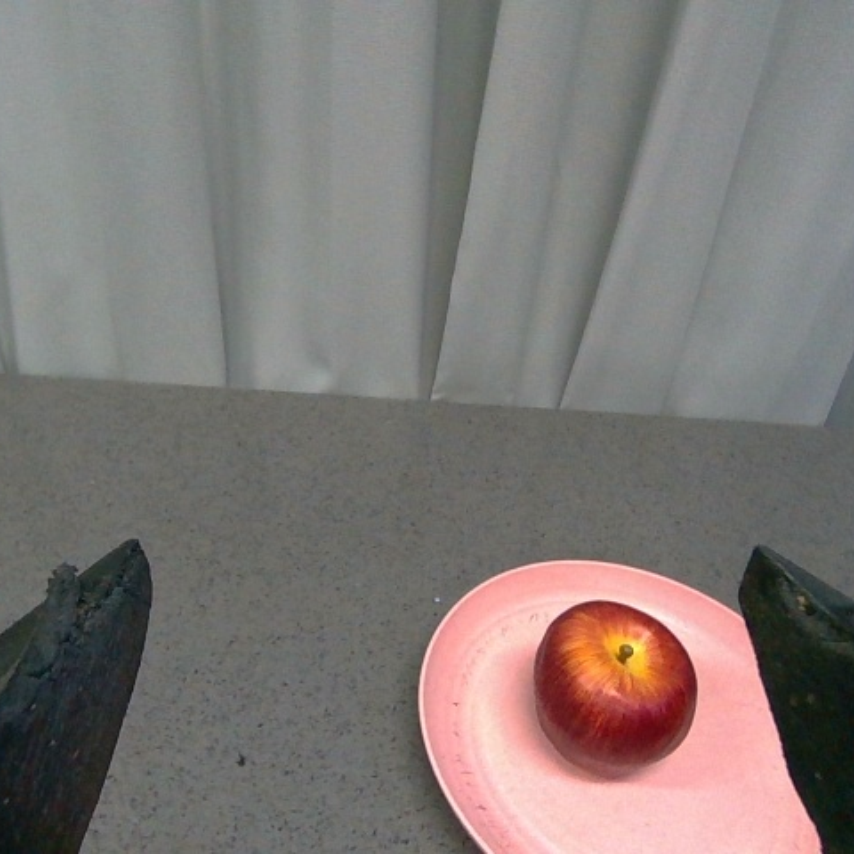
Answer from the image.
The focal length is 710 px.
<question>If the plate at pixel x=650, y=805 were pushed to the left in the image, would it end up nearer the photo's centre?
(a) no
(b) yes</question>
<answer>b</answer>
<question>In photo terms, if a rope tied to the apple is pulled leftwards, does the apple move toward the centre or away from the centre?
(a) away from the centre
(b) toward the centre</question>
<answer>b</answer>
